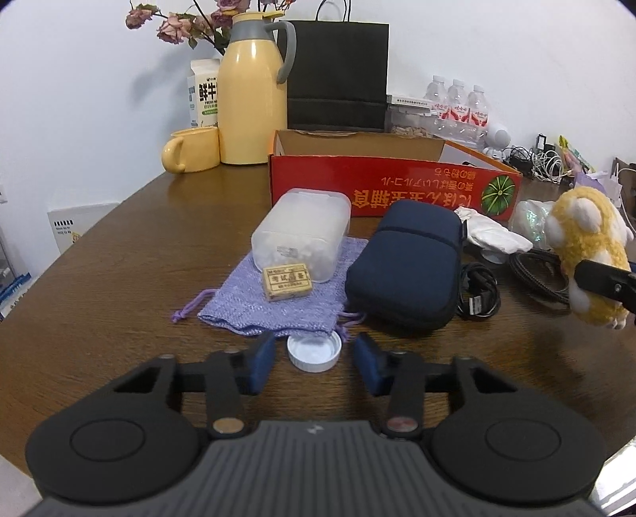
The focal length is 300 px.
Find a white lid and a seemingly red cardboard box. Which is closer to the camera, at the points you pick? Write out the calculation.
White lid: at (314, 354), depth ≈ 15.4 cm
Seemingly red cardboard box: at (378, 169), depth ≈ 29.5 cm
Comparison: 15.4 < 29.5
Closer to the camera: white lid
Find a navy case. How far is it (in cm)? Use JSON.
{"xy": [402, 278], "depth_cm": 17.1}
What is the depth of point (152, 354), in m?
0.158
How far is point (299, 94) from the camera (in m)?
0.594
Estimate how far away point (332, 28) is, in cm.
50.8
